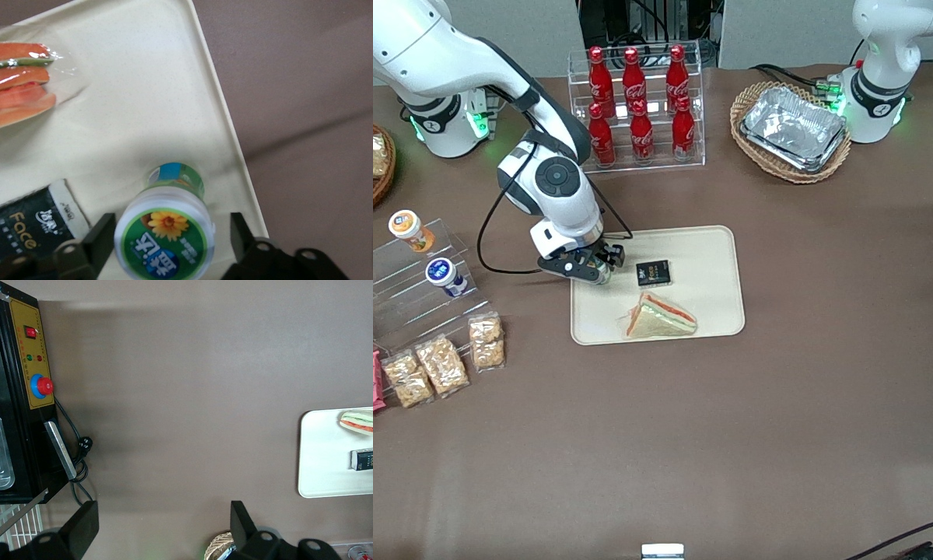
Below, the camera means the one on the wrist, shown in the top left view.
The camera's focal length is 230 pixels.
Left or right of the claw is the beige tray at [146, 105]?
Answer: left
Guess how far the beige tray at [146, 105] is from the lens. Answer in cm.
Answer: 18.7
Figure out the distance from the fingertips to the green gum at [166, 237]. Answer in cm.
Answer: 4.2
